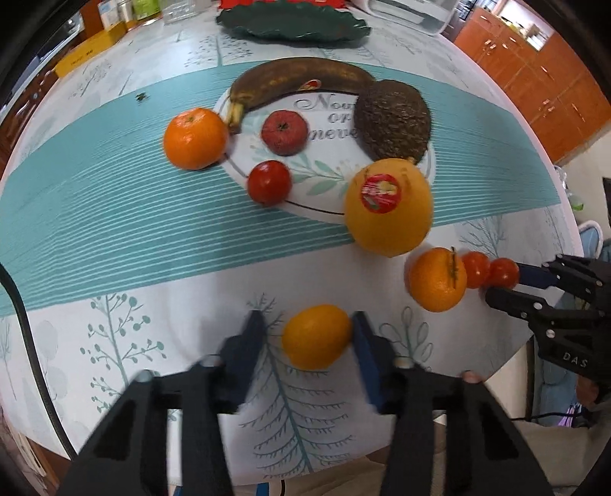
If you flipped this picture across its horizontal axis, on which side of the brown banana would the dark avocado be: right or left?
right
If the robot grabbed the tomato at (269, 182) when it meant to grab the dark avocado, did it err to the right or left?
left
